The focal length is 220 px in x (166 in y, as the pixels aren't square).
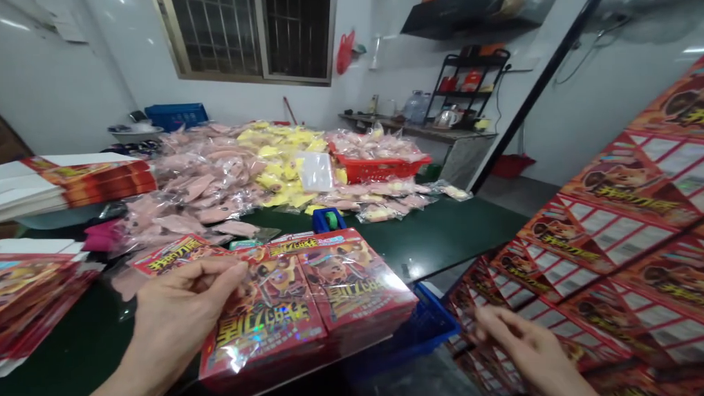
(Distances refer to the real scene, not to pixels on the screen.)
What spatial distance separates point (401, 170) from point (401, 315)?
0.652 m

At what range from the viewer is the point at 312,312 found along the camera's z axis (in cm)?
21.7

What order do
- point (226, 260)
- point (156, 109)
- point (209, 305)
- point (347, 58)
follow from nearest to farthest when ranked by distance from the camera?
point (209, 305) < point (226, 260) < point (156, 109) < point (347, 58)

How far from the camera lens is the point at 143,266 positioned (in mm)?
320

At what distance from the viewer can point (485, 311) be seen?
0.941 ft

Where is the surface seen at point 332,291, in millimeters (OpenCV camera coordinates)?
(-22, 133, 237)

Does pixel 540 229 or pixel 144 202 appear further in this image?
pixel 540 229

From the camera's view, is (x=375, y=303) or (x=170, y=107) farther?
(x=170, y=107)

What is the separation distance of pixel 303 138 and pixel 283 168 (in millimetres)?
303

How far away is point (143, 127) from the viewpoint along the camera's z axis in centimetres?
101.6

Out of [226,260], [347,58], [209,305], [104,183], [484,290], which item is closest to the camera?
[209,305]

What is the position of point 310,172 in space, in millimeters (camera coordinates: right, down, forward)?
(-134, -107, 683)

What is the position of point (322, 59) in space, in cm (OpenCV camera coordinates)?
(-31.0, -194.5, 222.8)

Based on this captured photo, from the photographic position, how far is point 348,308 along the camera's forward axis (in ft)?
0.726

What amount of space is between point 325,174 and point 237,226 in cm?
32.2

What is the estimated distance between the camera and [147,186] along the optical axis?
1.585 feet

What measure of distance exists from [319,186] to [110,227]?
512 millimetres

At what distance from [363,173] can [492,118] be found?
5.388ft

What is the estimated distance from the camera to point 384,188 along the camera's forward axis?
0.697 meters

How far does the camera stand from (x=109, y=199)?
445mm

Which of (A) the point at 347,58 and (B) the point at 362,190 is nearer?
(B) the point at 362,190

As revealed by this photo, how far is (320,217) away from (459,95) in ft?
6.783

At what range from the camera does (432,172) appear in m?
2.376
